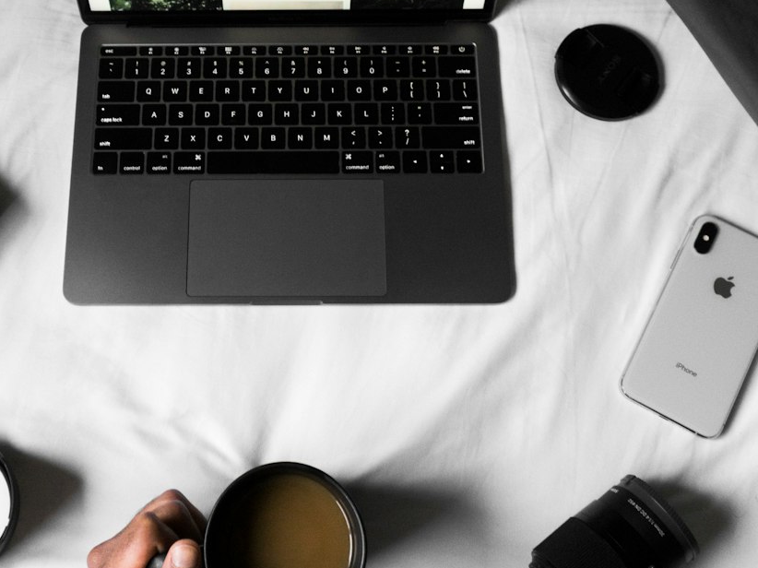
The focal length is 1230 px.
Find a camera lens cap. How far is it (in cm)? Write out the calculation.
Position in the image: (607, 72)
Edges: (556, 49), (657, 94)
Apparent size = √((657 − 556)² + (94 − 49)²) = 111 px
Physical size ≈ 7.6 cm
Depth = focal length × physical size ÷ apparent size = 1230 × 7.6 ÷ 111 = 84.2 cm
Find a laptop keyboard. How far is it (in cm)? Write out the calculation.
Position in the image: (286, 109)
Edges: (95, 109), (476, 109)
Apparent size = 476 − 95 = 381 px
Physical size ≈ 25.7 cm
Depth = focal length × physical size ÷ apparent size = 1230 × 25.7 ÷ 381 = 83.0 cm
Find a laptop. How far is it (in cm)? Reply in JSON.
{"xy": [286, 41], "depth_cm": 84.0}
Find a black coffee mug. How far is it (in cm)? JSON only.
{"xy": [282, 547], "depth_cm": 72.4}
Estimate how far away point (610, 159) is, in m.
0.833
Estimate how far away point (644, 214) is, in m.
0.823
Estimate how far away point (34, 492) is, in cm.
77.7
